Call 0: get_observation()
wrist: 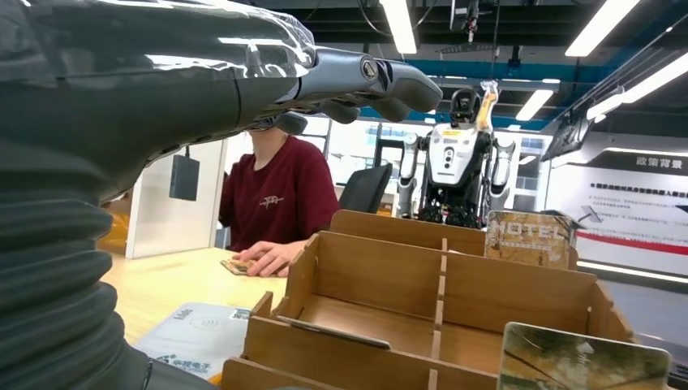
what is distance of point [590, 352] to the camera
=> About 99 mm
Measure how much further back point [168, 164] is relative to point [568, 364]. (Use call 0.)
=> About 485 mm
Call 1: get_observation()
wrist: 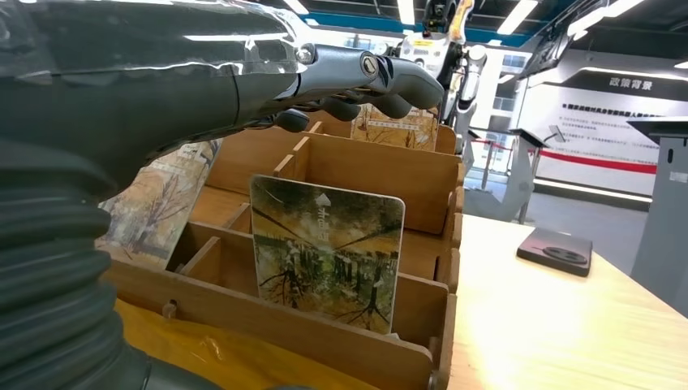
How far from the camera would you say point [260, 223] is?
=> About 96 mm
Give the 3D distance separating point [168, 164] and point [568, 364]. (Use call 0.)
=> About 613 mm
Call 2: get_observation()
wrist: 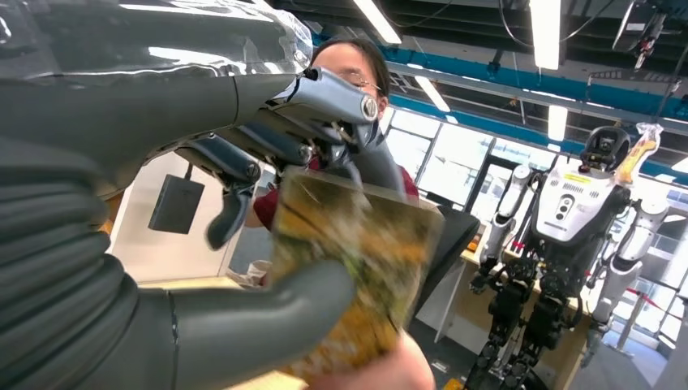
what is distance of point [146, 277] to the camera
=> About 495 mm
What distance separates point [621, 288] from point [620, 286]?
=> About 9 mm
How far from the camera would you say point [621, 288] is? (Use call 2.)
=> About 1375 mm
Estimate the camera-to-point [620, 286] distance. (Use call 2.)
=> About 1375 mm
